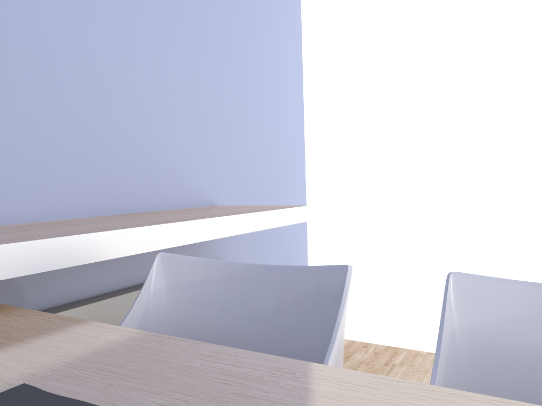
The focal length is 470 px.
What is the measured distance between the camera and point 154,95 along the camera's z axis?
1.76 meters

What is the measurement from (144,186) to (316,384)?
1.35 m

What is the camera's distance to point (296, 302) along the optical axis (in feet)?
2.85

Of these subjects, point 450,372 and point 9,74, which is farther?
point 9,74

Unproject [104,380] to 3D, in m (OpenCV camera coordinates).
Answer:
(-0.18, 0.20, 0.52)

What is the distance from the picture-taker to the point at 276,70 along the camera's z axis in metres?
2.54

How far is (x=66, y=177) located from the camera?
1442mm

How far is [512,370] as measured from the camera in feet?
2.20

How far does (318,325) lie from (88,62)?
117 cm

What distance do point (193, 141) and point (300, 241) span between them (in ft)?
3.56

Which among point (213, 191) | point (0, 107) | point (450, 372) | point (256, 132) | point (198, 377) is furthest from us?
point (256, 132)

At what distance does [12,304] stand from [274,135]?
5.16 ft

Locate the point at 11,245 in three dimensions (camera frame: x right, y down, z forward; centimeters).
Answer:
(-46, 7, 83)

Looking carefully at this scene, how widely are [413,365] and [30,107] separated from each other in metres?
2.04

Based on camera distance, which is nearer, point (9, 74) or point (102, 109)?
point (9, 74)

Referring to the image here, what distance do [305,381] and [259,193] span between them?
1.90m

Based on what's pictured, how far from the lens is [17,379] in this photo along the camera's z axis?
0.53 meters

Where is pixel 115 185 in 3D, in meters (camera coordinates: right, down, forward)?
(-0.53, -0.06, 1.60)

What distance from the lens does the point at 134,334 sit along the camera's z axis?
680 mm

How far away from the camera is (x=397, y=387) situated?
484 millimetres

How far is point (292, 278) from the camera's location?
89 centimetres

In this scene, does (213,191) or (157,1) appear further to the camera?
(213,191)

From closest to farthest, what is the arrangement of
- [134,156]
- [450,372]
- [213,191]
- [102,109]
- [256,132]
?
[450,372] → [102,109] → [134,156] → [213,191] → [256,132]
